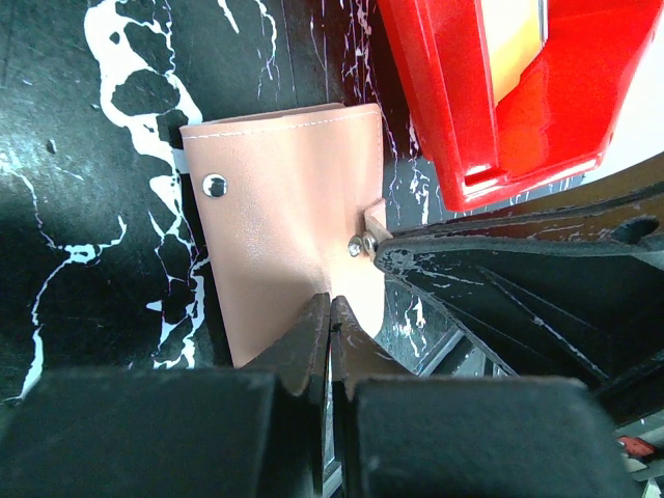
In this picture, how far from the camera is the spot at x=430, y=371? 28.1 centimetres.
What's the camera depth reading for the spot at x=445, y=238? Depth: 13.0 centimetres.
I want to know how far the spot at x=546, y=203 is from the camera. Looks like 12.1 centimetres.
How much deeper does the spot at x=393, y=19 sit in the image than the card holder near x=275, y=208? 2.5 centimetres, approximately.
